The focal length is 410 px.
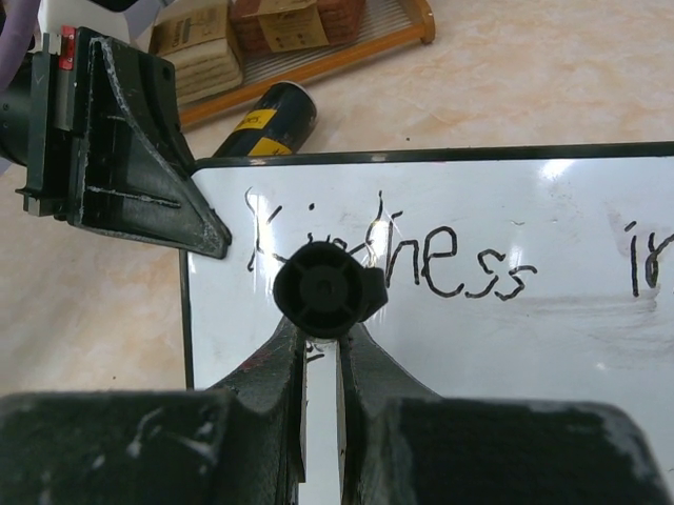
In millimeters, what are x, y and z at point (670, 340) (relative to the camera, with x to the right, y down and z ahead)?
(134, 34, 163)

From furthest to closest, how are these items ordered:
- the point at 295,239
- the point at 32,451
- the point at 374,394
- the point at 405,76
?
the point at 405,76
the point at 295,239
the point at 374,394
the point at 32,451

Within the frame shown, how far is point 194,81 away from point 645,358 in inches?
19.53

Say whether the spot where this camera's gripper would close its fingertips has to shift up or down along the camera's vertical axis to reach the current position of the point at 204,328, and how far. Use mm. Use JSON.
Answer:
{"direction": "down", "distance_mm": 22}

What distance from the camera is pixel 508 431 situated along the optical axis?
32 millimetres

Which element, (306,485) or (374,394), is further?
(306,485)

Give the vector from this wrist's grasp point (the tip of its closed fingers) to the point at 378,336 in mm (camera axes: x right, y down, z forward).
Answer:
(24, 19, 53)

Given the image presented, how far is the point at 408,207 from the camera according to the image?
192 mm

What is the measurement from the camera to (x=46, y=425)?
0.03 m

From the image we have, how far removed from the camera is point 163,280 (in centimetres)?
38.9

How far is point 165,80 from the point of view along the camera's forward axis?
24.2 centimetres

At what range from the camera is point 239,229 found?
22.3 cm

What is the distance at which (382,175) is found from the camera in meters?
0.19

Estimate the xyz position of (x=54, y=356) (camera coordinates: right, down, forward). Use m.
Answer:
(-0.260, 0.092, 0.375)

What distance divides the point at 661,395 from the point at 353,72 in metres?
0.43

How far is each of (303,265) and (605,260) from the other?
0.14 meters

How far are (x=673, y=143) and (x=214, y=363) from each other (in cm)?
24.1

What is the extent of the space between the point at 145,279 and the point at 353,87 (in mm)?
304

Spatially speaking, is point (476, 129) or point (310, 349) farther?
point (476, 129)

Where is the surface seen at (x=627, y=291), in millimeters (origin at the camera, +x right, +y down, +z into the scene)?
(118, 15, 166)

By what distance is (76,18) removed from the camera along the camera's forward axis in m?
0.21

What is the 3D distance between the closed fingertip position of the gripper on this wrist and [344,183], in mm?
76

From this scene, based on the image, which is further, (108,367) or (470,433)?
(108,367)

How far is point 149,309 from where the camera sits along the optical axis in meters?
0.38

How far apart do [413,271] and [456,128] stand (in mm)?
253

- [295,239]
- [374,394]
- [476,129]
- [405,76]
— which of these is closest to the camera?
[374,394]

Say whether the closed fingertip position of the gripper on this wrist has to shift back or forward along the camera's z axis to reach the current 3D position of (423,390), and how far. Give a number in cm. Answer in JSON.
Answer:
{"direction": "back", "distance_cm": 7.1}
